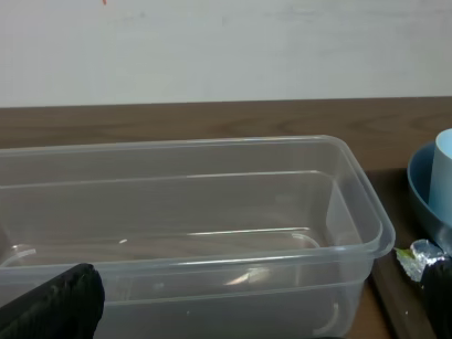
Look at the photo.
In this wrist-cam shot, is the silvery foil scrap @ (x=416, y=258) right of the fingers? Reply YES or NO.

YES

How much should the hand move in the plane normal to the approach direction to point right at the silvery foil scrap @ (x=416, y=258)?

right 127 mm / down 132 mm

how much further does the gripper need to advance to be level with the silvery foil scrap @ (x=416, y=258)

154 mm

